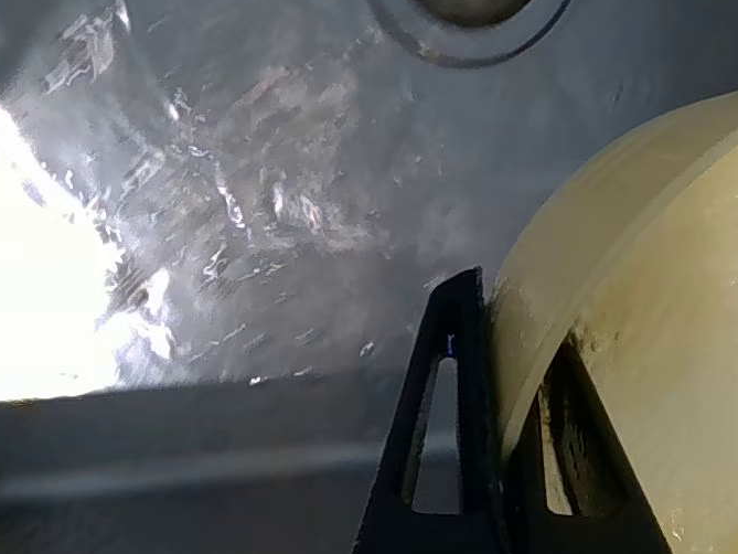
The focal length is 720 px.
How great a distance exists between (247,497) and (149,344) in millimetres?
91

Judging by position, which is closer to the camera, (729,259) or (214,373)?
(729,259)

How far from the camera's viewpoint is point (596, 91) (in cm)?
35.8

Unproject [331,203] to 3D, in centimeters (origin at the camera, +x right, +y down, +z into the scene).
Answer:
(-1.7, -3.3, 33.3)

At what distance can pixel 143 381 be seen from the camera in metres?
0.33

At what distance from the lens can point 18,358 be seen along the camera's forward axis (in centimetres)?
30.9

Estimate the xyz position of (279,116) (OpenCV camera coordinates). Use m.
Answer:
(-0.038, -0.068, 0.311)

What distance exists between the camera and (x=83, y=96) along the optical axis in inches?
11.16

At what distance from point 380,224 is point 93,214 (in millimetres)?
126

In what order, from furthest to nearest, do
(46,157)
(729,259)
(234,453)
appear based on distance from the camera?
(234,453)
(46,157)
(729,259)

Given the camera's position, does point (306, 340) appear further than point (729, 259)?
Yes

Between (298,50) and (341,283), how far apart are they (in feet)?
0.35

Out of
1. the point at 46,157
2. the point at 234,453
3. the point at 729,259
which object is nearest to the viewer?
the point at 729,259

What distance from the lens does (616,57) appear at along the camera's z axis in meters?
0.35

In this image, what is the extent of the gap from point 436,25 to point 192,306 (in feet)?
0.54

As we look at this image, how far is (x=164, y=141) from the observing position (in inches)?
11.79

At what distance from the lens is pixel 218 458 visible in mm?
363

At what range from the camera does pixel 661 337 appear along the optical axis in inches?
5.89

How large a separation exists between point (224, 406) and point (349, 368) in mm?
65

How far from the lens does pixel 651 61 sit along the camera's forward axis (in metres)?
0.36

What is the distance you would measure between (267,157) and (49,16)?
0.310 ft

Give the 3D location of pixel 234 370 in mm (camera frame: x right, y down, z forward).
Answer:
(-65, 45, 348)
